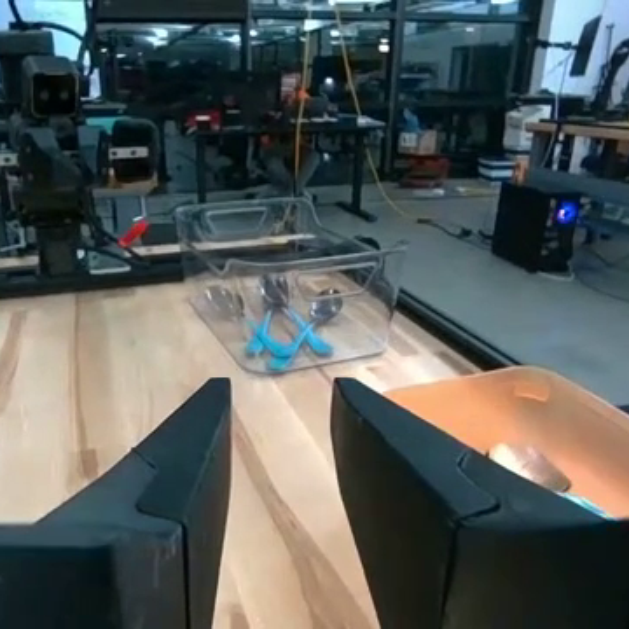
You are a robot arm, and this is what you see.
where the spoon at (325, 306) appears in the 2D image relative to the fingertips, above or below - Above
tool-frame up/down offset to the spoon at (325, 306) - Down: 11.0 cm
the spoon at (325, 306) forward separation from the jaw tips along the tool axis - 35.3 cm
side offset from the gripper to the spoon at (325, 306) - Right: 6.1 cm
